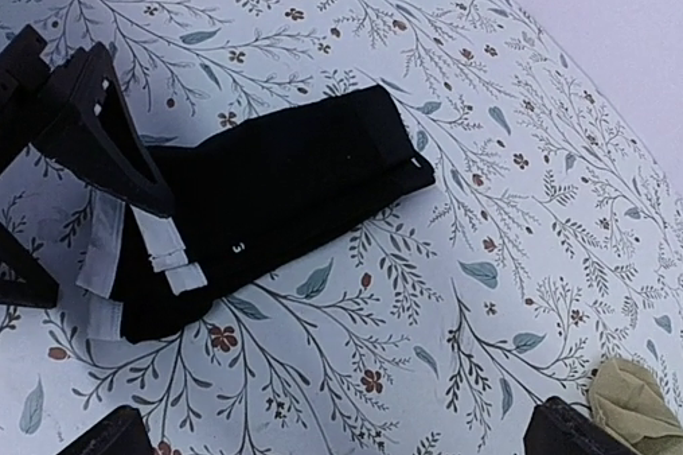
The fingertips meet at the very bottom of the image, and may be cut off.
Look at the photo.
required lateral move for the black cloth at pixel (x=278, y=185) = Left.
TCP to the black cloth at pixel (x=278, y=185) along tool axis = 18.1 centimetres.
